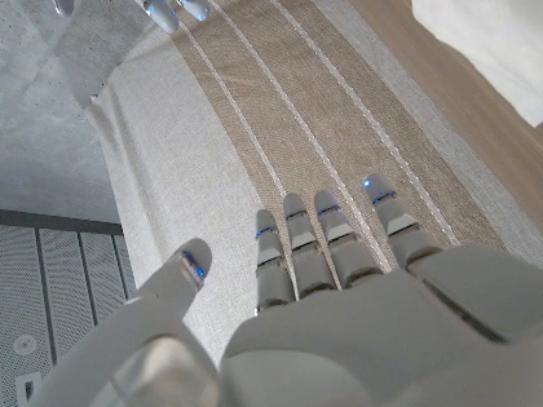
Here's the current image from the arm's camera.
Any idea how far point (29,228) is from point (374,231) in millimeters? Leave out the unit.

1561

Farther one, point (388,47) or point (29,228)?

point (29,228)

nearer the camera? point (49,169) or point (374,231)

point (374,231)

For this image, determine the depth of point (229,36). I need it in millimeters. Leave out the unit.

788

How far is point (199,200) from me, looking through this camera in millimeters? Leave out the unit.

735

